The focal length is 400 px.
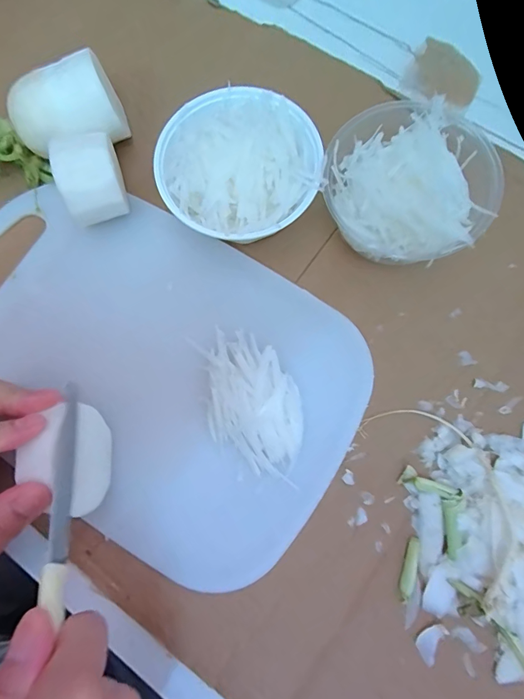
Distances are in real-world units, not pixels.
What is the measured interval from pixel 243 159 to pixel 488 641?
0.341 meters

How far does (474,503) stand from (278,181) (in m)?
0.247

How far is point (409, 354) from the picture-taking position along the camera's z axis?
0.934 feet

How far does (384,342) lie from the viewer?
28.6 centimetres

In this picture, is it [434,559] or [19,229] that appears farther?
[19,229]

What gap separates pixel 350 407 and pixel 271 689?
7.16 inches

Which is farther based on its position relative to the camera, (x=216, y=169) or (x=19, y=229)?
(x=19, y=229)

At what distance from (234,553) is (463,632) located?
15.0 cm

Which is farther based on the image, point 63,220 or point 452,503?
point 63,220

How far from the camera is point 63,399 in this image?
0.243 meters

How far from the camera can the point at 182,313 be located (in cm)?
28.9

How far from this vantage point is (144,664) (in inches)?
9.85

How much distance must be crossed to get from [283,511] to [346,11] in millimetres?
426

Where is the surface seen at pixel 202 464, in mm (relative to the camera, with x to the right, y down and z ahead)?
(-41, 79, 270)

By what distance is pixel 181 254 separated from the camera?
0.990ft

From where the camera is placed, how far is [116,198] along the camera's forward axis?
0.895 ft

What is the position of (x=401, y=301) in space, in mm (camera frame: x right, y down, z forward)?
(103, -35, 292)

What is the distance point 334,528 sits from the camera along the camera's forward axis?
262 millimetres

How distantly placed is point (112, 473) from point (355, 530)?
166mm

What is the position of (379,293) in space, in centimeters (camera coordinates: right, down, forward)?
(8.6, -4.1, 29.2)

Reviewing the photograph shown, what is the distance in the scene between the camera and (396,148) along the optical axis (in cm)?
25.5
